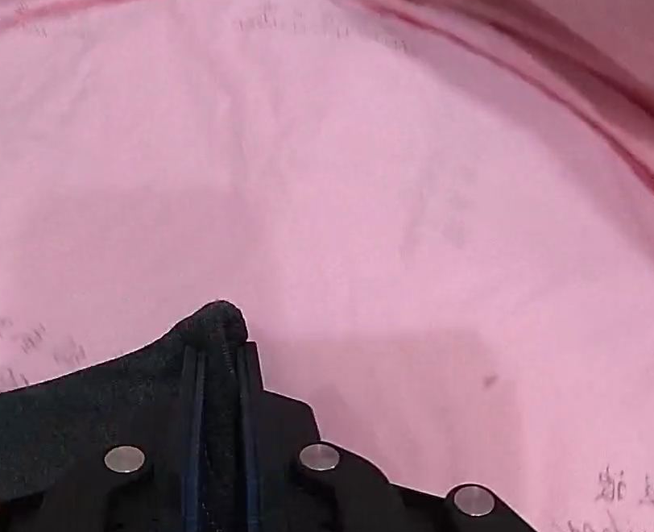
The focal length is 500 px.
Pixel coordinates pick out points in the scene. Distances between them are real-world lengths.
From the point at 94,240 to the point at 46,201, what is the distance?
1.70 inches

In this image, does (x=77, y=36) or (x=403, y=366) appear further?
(x=77, y=36)

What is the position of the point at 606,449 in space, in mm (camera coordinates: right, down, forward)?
(97, 61, 141)

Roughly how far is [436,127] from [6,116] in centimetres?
25.5

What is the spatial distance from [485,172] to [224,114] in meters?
0.133

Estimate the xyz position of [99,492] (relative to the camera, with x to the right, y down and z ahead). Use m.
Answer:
(-0.034, 0.037, 0.067)

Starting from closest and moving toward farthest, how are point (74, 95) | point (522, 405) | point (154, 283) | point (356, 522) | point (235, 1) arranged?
1. point (356, 522)
2. point (522, 405)
3. point (154, 283)
4. point (74, 95)
5. point (235, 1)

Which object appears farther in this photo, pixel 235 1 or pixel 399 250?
pixel 235 1

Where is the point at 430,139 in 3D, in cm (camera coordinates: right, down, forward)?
(5.2, -6.0, 23.4)

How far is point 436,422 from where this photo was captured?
149 millimetres

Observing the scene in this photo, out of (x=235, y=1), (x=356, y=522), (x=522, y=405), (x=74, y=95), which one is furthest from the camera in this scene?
(x=235, y=1)

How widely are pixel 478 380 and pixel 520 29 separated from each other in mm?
224

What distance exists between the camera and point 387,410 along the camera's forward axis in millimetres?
152

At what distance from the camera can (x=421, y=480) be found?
0.137m

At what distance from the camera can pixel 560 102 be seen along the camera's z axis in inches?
10.20

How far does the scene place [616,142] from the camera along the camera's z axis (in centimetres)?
24.8

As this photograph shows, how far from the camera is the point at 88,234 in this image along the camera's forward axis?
0.195 metres

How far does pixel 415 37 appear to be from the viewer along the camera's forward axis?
0.286 metres

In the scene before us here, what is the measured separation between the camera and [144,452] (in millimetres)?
78

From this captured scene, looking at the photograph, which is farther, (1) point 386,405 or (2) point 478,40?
(2) point 478,40

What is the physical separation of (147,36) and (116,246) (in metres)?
0.183

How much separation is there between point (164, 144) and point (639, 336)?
0.234 m

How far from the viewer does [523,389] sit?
15.6cm
